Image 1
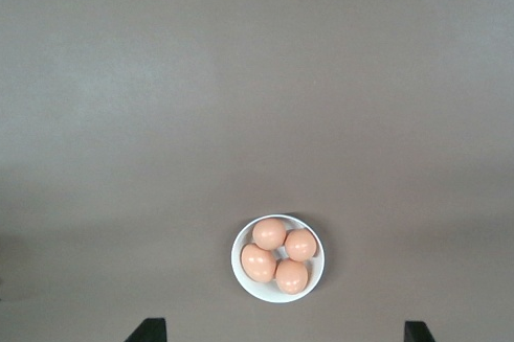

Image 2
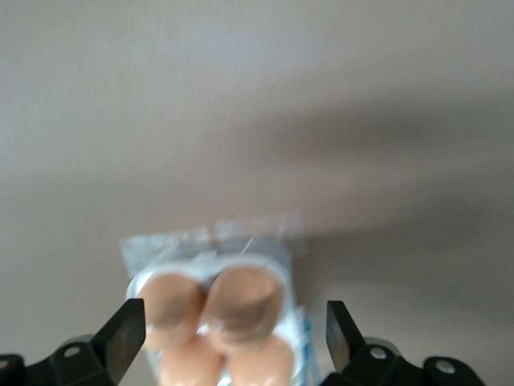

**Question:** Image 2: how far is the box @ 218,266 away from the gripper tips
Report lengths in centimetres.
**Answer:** 2.6 centimetres

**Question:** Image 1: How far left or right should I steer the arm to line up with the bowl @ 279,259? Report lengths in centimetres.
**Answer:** 3.4 centimetres left

